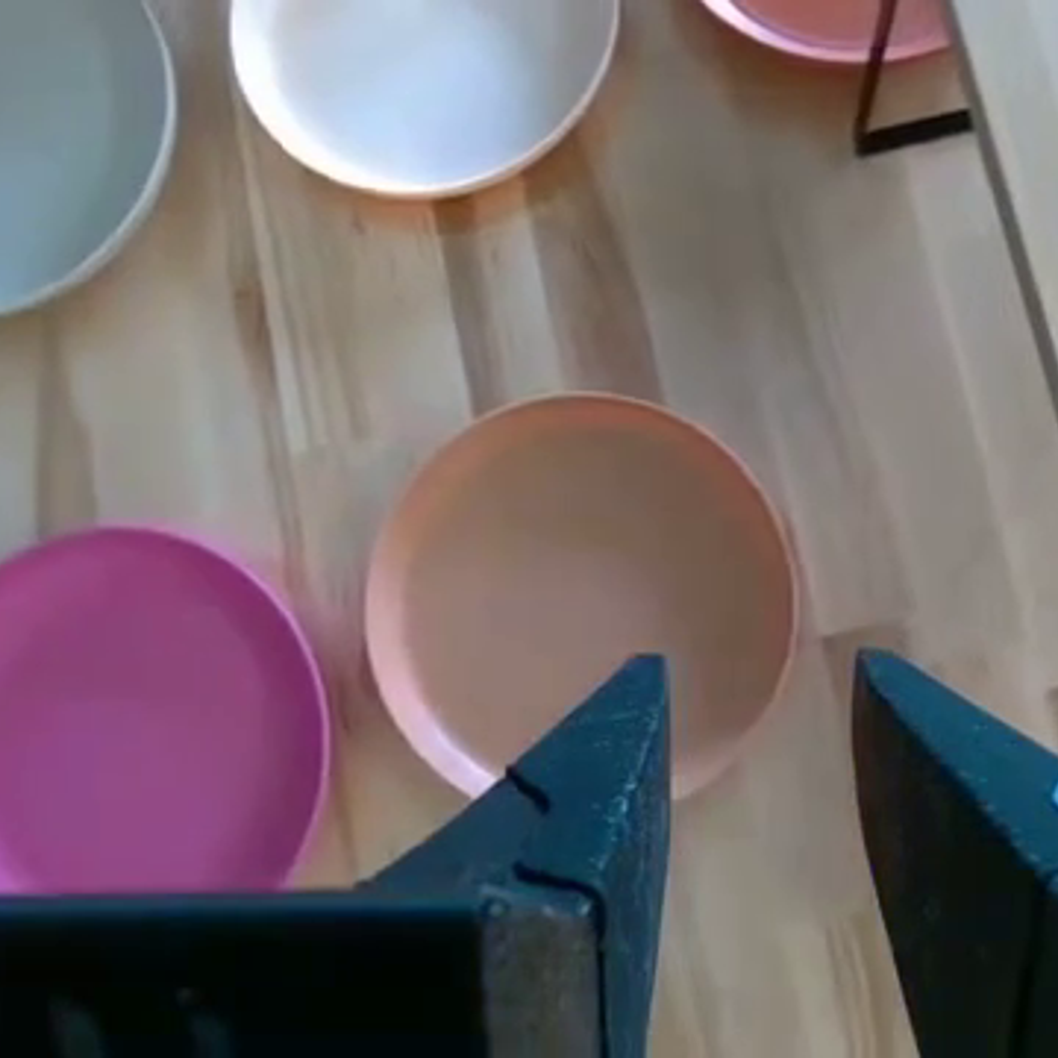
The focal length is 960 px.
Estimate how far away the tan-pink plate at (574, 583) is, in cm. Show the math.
True span ≈ 19.1 cm
Edge pixels: (365, 592), (800, 598)
Span in the image = sqrt((800 - 365)^2 + (598 - 592)^2) = 435 px
Distance from the camera = focal length * true span / span in the image = 960 * 19.1 / 435 = 42.2 cm
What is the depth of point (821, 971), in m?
0.406
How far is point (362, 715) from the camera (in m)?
0.426
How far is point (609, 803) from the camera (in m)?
0.069
